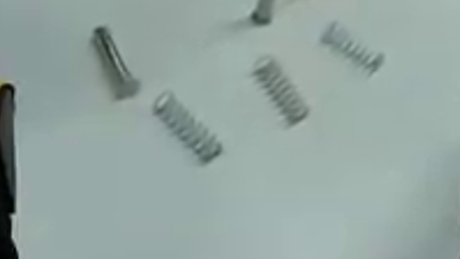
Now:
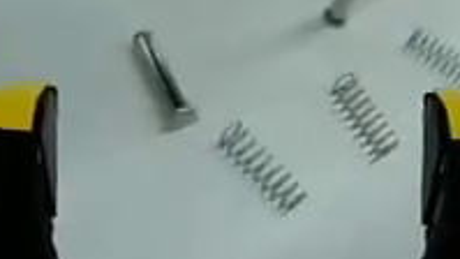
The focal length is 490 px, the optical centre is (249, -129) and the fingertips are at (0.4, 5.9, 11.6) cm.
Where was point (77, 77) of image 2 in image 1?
[46, 64]
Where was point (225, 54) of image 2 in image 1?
[168, 42]
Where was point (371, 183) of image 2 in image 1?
[283, 142]
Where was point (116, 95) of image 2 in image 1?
[75, 79]
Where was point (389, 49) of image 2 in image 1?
[308, 41]
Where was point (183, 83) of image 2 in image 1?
[131, 66]
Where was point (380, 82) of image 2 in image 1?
[297, 66]
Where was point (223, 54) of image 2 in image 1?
[166, 42]
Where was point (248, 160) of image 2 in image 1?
[175, 122]
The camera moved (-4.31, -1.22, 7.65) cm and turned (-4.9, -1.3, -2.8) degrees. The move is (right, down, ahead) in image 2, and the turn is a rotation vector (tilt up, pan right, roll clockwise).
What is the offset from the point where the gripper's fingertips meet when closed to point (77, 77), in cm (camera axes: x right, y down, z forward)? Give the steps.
Match in image 1: (46, 64)
Lens distortion: large, but it mostly cancels out here
Corrected for the turn = (46, 64) rotated by (4.9, 1.3, 2.8) degrees = (57, 6)
Shift in y = 6 - 77 = -71 px
Pixels from centre = 6 - (-129) = 135 px
Depth = (focal length * move down - pixels from centre * move ahead) / shift = (490 * (-1.22) - 135 * 7.65) / (-71) = (-597.8 - 1032.75) / (-71) = -1630.55 / (-71) = 23.0 cm
Right of the camera: about -9.0 cm
Down from the camera: about 10.8 cm
From the fingertips = (right, down, depth) - fingertips = (-9.0, 10.8, 23.0) - (0.4, 5.9, 11.6) = (-9.4, 4.9, 11.4) cm
Between the fingers? no
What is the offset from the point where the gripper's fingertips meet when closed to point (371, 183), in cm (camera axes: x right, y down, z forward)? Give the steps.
Match in image 1: (283, 142)
Lens distortion: too large to triangulate
Depth by eye: about 20.9 cm
Right of the camera: about 6.3 cm
Down from the camera: about 16.1 cm
From the fingertips = (right, down, depth) - fingertips = (6.3, 16.1, 20.9) - (0.4, 5.9, 11.6) = (5.9, 10.2, 9.3) cm
Between the fingers? no
